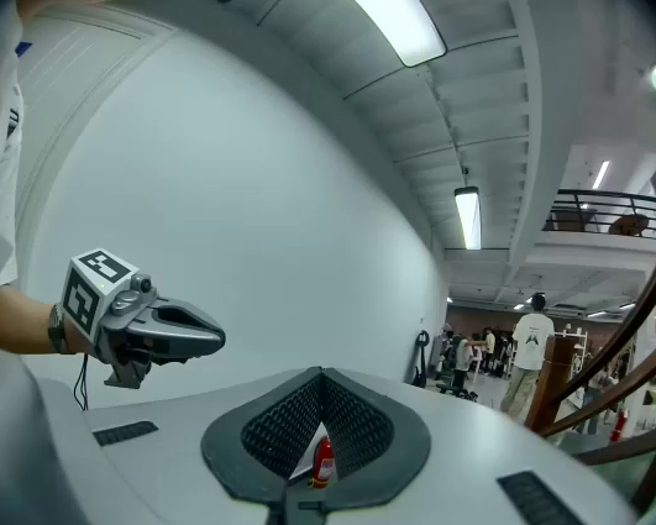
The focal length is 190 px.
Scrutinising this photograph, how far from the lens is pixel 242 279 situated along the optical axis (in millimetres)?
651

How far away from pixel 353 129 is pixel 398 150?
54.2 cm

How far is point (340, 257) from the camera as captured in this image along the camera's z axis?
104.7cm

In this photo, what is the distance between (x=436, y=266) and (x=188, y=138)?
3193 mm

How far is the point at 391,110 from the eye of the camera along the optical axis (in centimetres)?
112.8

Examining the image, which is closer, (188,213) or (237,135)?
(188,213)

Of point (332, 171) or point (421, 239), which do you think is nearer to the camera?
point (332, 171)

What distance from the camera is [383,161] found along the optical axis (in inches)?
56.96

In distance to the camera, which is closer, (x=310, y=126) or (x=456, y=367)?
(x=310, y=126)

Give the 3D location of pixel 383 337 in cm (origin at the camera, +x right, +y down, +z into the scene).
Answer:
(47.3, 63.2, 146.7)

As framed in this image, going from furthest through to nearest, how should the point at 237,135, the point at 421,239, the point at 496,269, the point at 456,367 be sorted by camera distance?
the point at 496,269, the point at 456,367, the point at 421,239, the point at 237,135

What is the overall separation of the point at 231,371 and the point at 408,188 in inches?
82.81

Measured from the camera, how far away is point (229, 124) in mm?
588

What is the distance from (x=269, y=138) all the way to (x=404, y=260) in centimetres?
149.8

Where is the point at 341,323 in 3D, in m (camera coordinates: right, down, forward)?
(0.081, 0.357, 1.062)

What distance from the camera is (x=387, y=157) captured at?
150.0 cm

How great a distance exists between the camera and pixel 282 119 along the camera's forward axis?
0.757 metres

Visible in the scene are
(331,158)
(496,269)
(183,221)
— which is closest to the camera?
(183,221)

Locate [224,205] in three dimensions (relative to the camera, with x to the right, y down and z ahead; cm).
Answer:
(-36.7, -20.7, 60.1)

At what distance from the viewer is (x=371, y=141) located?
4.306ft

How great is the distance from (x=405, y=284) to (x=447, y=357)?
2518mm

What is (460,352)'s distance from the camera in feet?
9.232

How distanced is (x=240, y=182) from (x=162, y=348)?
660mm
